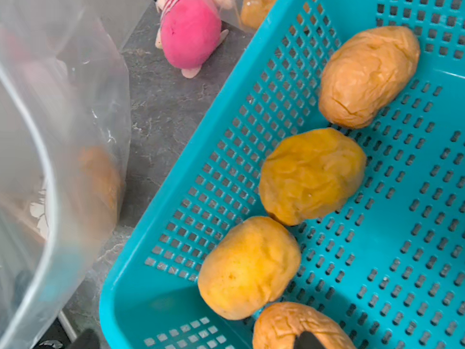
The image puts the pink plush doll located at (189, 32) at a depth of 15.0 inches.
The width across the potato located at (311, 174) works out to 3.3 inches.
Along the camera's viewing axis, the potato located at (311, 174) is 9.8 inches out.
